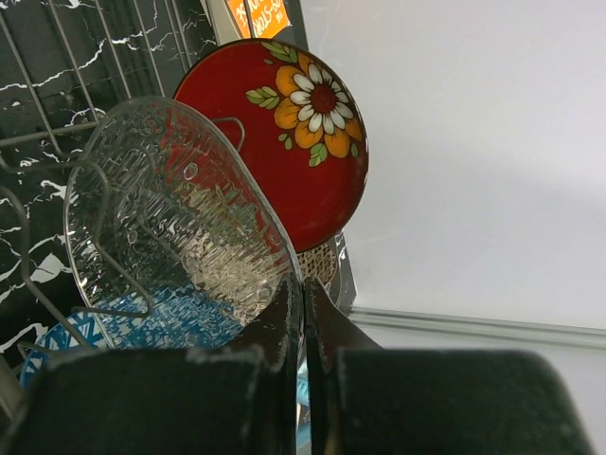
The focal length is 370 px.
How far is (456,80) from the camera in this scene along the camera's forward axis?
48.7cm

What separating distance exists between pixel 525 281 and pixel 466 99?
1.053 ft

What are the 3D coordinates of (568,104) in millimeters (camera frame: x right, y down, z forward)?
(324, -157, 454)

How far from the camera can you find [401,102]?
530mm

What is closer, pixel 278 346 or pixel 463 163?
pixel 278 346

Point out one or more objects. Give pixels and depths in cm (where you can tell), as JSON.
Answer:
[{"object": "clear glass bowl", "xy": [180, 218]}, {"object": "blue patterned bowl", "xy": [142, 327], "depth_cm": 20.3}, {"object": "brownish patterned bowl", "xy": [324, 261]}, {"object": "red floral plate", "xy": [294, 123], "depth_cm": 26.8}]

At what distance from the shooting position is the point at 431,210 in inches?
23.84

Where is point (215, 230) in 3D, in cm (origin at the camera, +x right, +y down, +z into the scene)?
(-4.2, 0.0, 17.2)

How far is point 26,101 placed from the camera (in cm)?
21.3

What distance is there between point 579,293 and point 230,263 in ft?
2.07

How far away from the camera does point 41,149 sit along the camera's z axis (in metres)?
0.22

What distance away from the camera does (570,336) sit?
617mm

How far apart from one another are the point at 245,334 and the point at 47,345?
17.2 centimetres

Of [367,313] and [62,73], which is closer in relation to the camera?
[62,73]

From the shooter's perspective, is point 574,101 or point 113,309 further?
point 574,101

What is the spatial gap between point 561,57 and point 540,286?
0.35 m

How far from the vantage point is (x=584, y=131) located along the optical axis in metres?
0.46

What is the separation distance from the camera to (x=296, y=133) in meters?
0.27
